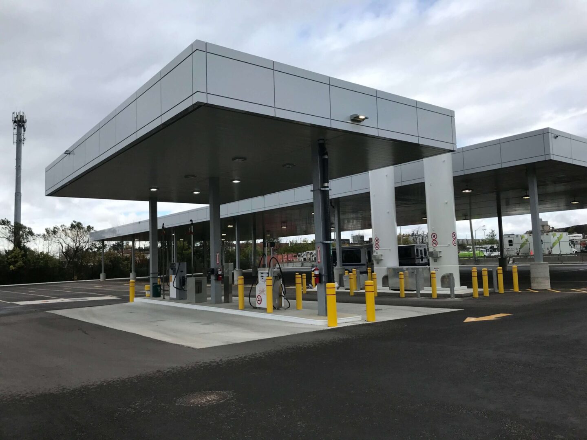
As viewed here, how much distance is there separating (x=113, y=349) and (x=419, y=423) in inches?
272

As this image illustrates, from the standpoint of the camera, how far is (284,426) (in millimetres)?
4633

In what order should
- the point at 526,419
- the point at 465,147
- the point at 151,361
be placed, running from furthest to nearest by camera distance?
the point at 465,147, the point at 151,361, the point at 526,419

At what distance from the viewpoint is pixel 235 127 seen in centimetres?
1109

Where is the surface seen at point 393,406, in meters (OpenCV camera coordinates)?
(1.14, 2.13, 5.11)

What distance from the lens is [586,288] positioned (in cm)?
1819

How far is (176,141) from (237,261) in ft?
93.4

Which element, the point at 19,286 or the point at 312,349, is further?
the point at 19,286

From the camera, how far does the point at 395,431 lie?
4383mm

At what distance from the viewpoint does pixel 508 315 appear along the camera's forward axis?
11664 millimetres

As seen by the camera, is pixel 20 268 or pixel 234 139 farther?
pixel 20 268

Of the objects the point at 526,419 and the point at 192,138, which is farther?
the point at 192,138

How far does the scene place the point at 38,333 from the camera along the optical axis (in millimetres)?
11898

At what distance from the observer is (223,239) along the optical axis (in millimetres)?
55969

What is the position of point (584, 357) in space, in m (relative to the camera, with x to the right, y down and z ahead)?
(4.58, 2.16, 7.03)

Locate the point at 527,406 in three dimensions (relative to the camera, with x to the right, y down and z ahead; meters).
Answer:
(2.60, 2.08, 4.97)

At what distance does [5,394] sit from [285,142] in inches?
350

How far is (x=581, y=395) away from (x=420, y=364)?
2.23 metres

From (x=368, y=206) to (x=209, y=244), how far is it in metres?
42.6

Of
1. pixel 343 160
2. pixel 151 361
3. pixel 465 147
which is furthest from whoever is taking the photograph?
pixel 465 147

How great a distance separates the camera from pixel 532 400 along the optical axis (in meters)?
5.16

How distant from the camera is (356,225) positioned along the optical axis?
48.2m

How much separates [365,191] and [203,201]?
29.3ft
